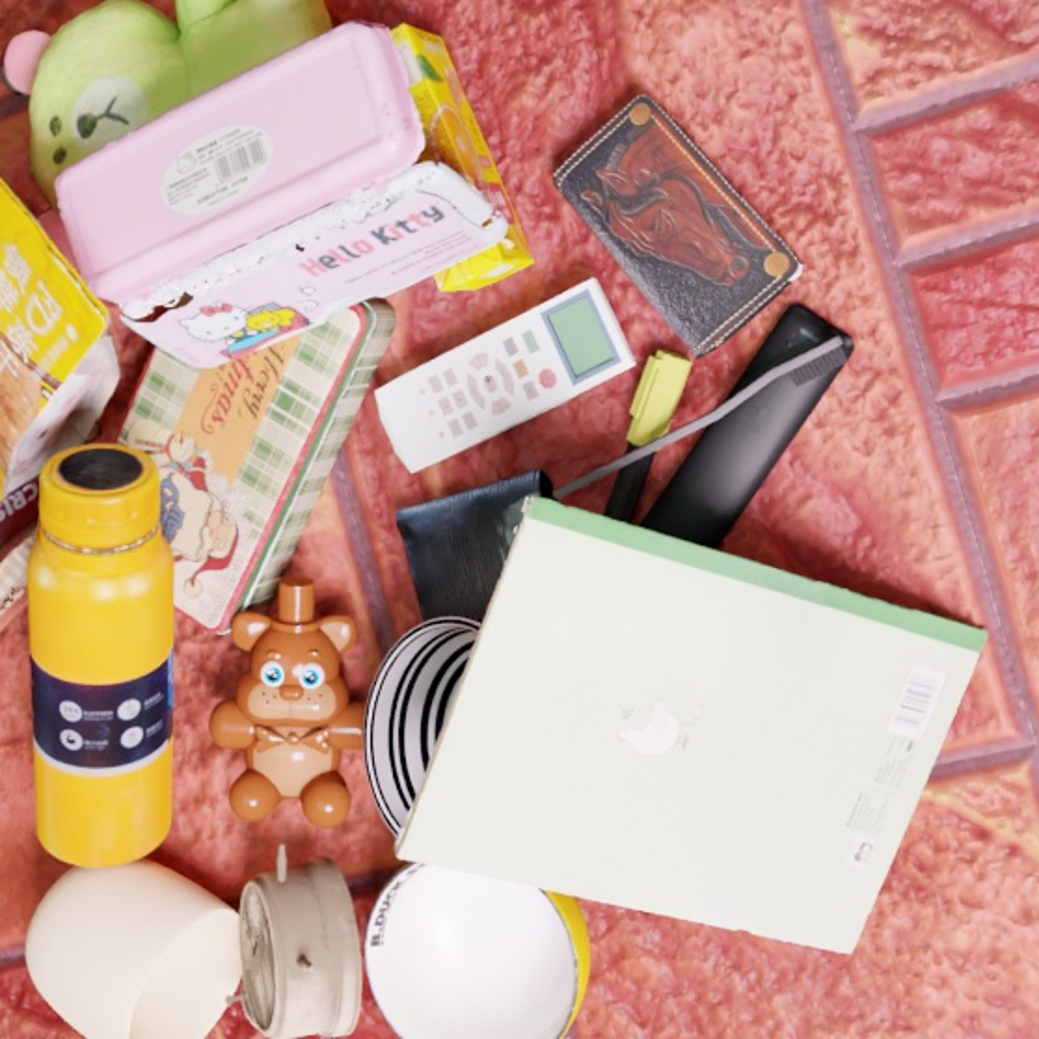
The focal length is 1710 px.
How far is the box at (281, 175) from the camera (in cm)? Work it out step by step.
Opposite edges: (93, 294), (426, 129)
Real span ≈ 18.2 cm
Span in the image = √((426 − 93)² + (294 − 129)²) = 372 px
Depth = focal length × real span ÷ span in the image = 1710 × 18.2 ÷ 372 = 83.7 cm
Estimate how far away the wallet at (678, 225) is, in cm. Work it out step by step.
Opposite edges: (591, 136), (753, 317)
Real span ≈ 12.4 cm
Span in the image = √((753 − 591)² + (317 − 136)²) = 243 px
Depth = focal length × real span ÷ span in the image = 1710 × 12.4 ÷ 243 = 87.3 cm
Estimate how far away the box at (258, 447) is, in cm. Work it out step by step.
Opposite edges: (371, 301), (217, 632)
Real span ≈ 20.2 cm
Span in the image = √((371 − 217)² + (632 − 301)²) = 365 px
Depth = focal length × real span ÷ span in the image = 1710 × 20.2 ÷ 365 = 94.6 cm
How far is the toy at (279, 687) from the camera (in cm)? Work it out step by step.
Opposite edges: (284, 578), (262, 820)
Real span ≈ 13.2 cm
Span in the image = √((284 − 262)² + (820 − 578)²) = 243 px
Depth = focal length × real span ÷ span in the image = 1710 × 13.2 ÷ 243 = 92.9 cm
